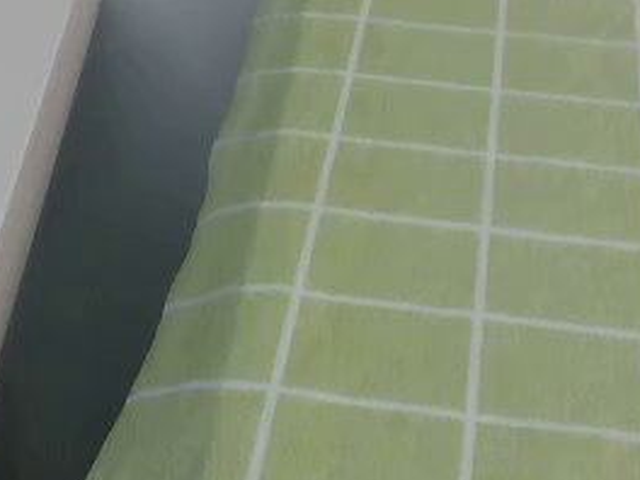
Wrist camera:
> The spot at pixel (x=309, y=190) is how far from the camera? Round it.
roughly 0.41 m
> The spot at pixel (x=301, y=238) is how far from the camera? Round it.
roughly 0.39 m
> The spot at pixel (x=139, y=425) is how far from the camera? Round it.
roughly 0.33 m
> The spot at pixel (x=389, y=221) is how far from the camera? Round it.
roughly 0.40 m
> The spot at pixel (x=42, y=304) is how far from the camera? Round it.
roughly 0.67 m
